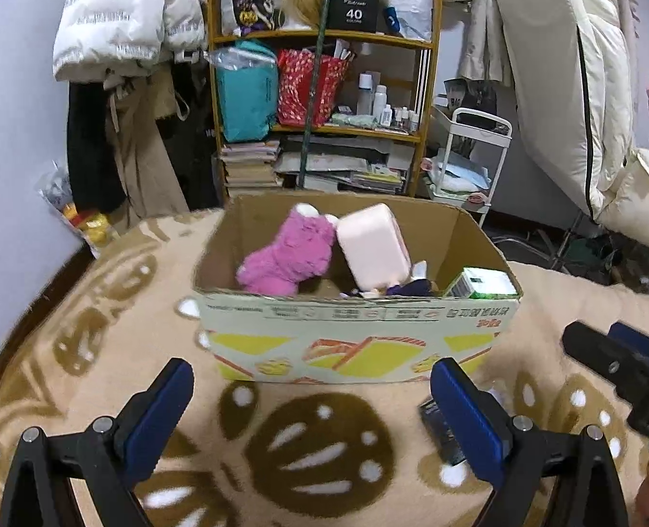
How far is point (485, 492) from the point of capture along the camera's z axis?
0.167 metres

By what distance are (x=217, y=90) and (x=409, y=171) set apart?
703 millimetres

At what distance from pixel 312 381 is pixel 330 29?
0.903 metres

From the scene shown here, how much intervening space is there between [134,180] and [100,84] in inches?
14.62

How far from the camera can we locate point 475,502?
162 millimetres

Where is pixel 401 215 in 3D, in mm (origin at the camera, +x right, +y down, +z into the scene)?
(81, -51, 302)

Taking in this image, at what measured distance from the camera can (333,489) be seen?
178 millimetres

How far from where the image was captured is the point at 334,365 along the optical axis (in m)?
0.219

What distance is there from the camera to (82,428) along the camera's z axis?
0.574 ft

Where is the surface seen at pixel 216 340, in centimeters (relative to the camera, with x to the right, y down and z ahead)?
(-7.7, 5.4, 19.7)

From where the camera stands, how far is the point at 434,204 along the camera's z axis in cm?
29.5

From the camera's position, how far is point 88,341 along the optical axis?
257mm

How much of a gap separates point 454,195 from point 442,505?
0.821 m

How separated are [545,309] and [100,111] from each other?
1.145 meters

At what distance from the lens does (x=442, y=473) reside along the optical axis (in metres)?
0.185

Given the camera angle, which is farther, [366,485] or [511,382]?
[511,382]

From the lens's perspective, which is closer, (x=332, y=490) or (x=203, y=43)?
(x=332, y=490)

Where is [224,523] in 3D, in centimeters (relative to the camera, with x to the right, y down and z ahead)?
(-7.2, 19.2, 14.6)

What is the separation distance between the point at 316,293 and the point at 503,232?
4.220ft

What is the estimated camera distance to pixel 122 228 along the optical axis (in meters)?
0.877

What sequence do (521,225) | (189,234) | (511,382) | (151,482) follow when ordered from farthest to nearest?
(521,225) > (189,234) > (511,382) > (151,482)

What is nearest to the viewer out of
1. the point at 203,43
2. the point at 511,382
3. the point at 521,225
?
the point at 511,382
